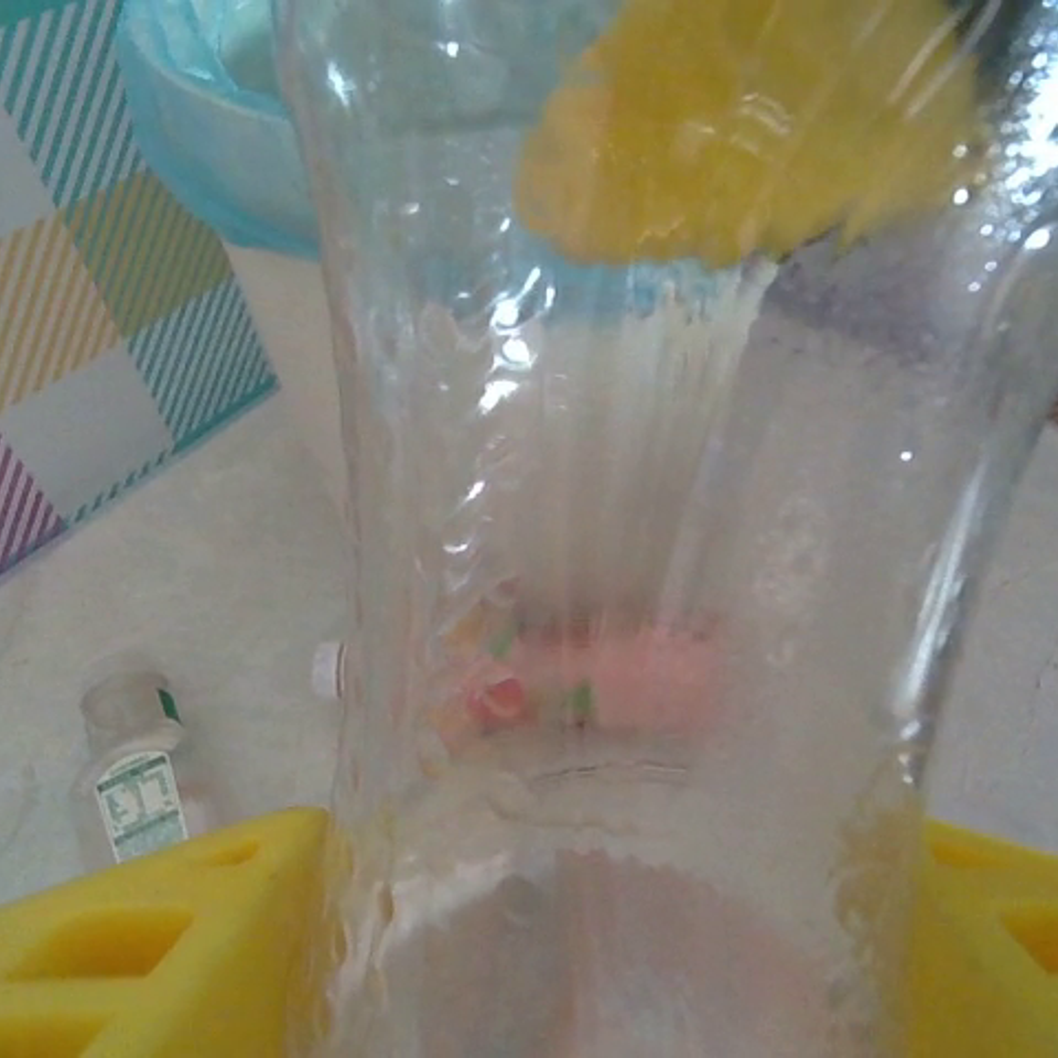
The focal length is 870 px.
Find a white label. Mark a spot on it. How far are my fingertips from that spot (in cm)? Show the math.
Where the fingertips would meet: at (594, 859), depth ≈ 9.3 cm
White label: at (137, 792), depth ≈ 36.9 cm
Ahead = object depth - fingertip depth = 36.9 - 9.3 = 27.6 cm
Right of the fingertips ≈ -19.4 cm
Down from the fingertips ≈ 7.7 cm
Distance = √(ahead² + right² + down²) = √(27.6² + (-19.4)² + 7.7²) = 34.6 cm
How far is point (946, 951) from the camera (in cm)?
6.9
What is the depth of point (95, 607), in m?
0.500
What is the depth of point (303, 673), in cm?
47.5
